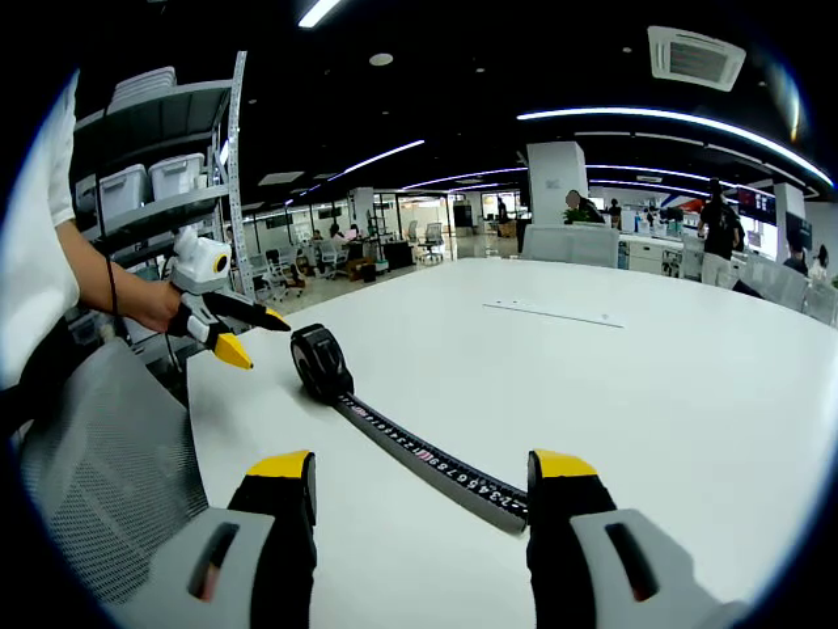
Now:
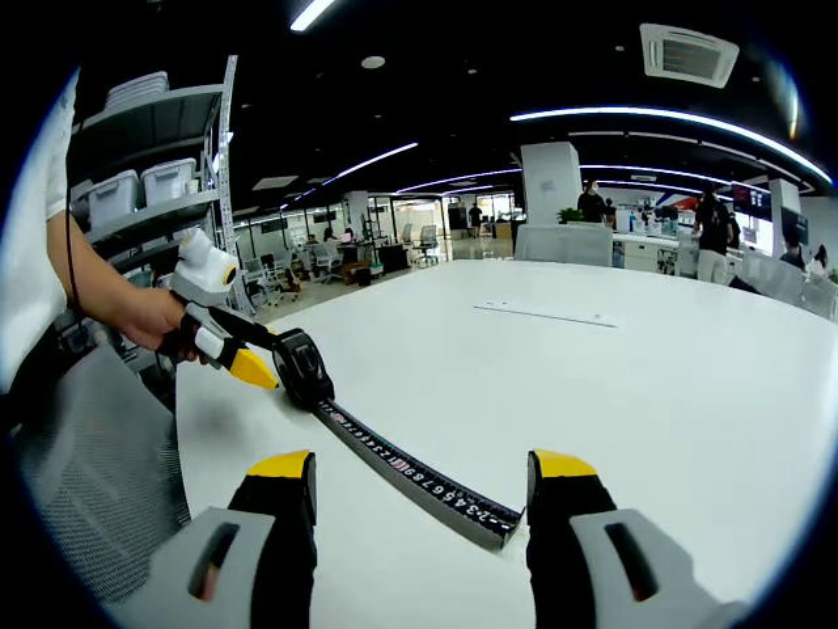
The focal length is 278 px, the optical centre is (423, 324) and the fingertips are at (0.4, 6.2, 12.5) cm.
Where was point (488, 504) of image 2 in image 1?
[509, 490]
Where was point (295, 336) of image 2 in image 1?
[316, 331]
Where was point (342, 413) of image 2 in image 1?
[363, 407]
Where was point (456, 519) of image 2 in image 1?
[480, 505]
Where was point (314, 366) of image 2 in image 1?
[336, 360]
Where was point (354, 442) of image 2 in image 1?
[376, 434]
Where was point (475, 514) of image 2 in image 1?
[498, 500]
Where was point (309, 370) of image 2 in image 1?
[331, 364]
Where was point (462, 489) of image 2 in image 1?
[485, 477]
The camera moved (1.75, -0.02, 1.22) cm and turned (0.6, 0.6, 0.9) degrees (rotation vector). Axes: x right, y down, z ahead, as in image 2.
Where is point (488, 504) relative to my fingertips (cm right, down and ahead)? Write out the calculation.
Match in image 1: (509, 490)
Lens distortion: too large to triangulate
Depth by eye ≈ 14.7 cm
Right of the camera ≈ 4.1 cm
Down from the camera ≈ 11.5 cm
From the fingertips = (right, down, depth) − fingertips = (4.1, 11.5, 14.7) − (0.4, 6.2, 12.5) = (3.7, 5.3, 2.2) cm
Between the fingers? no
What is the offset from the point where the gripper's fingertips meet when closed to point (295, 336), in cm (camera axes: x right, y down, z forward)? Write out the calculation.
Match in image 1: (316, 331)
Lens distortion: too large to triangulate
Depth by eye ≈ 29.4 cm
Right of the camera ≈ -14.7 cm
Down from the camera ≈ 1.4 cm
From the fingertips = (right, down, depth) − fingertips = (-14.7, 1.4, 29.4) − (0.4, 6.2, 12.5) = (-15.1, -4.8, 16.9) cm
Between the fingers? no
